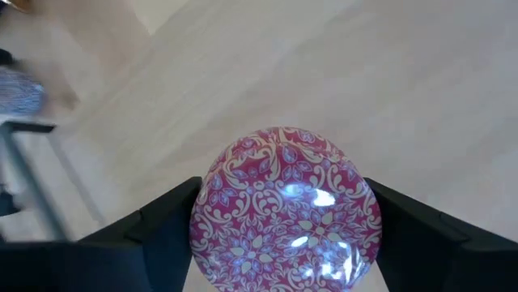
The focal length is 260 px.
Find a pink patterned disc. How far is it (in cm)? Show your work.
Location: (286, 216)
Edge pixels: (193, 209), (379, 209)
Apparent size = 379 - 193 = 186 px
Physical size: about 5.7 cm
Depth = focal length * physical size / apparent size = 260 * 5.7 / 186 = 8.0 cm
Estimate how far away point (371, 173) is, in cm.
14.7
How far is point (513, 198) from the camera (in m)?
0.132
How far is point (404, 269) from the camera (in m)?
0.076
